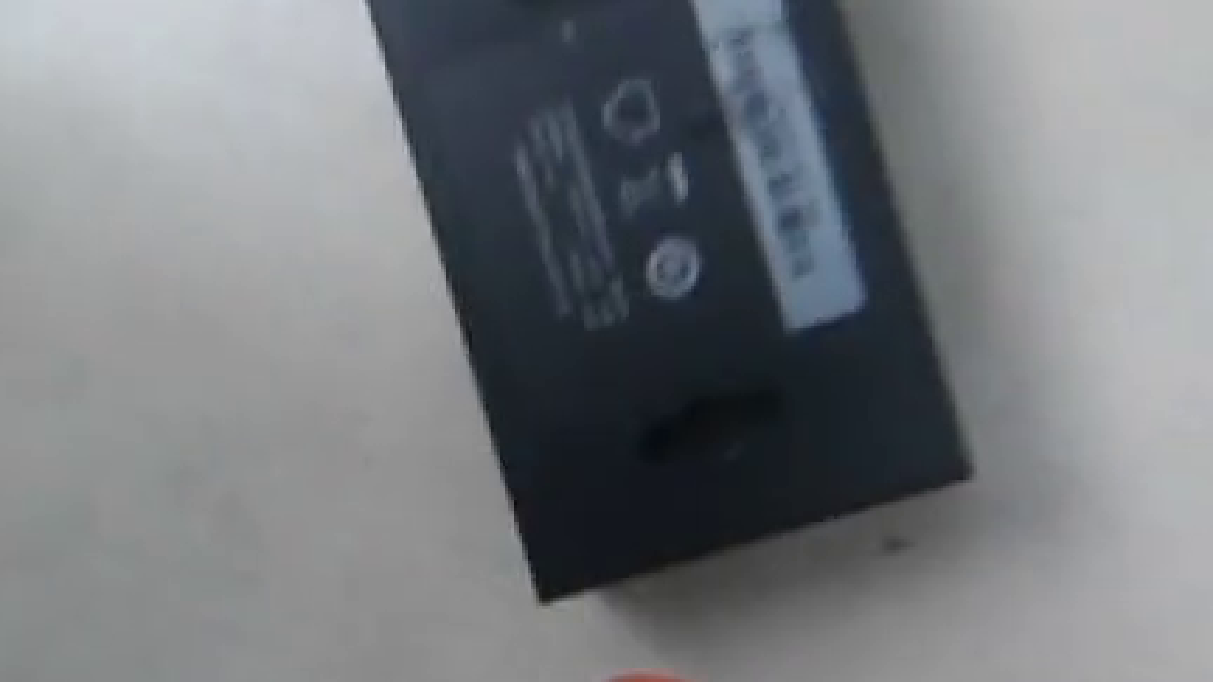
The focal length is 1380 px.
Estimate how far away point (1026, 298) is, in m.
0.179
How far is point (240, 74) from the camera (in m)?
0.199
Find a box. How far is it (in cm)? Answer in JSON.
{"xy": [605, 12], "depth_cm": 16.2}
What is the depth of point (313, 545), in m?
0.200
